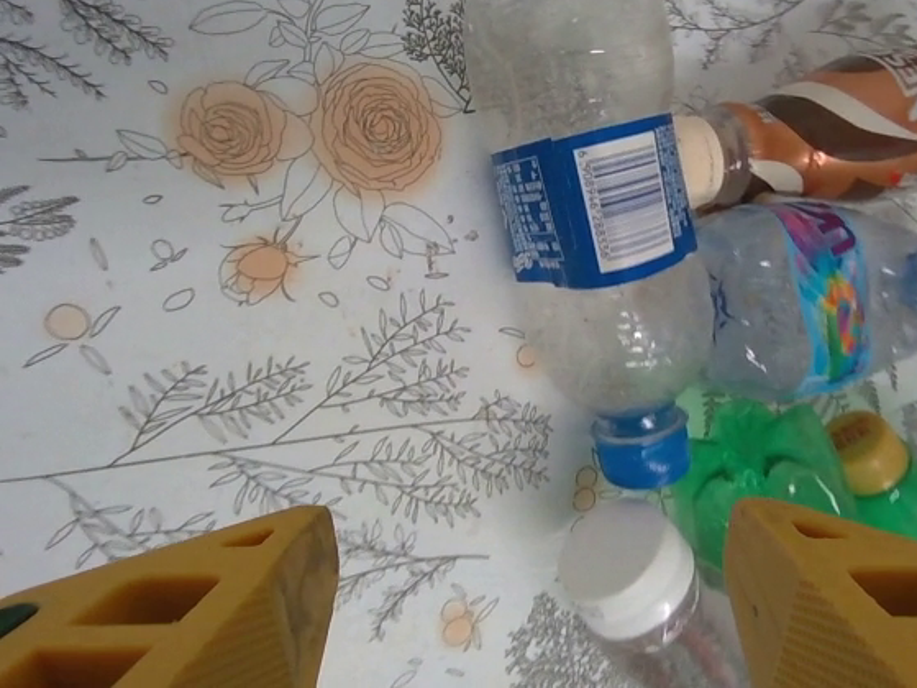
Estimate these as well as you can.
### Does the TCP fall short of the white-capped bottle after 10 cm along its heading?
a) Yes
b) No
b)

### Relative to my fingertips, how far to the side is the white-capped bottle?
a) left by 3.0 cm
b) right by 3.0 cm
b)

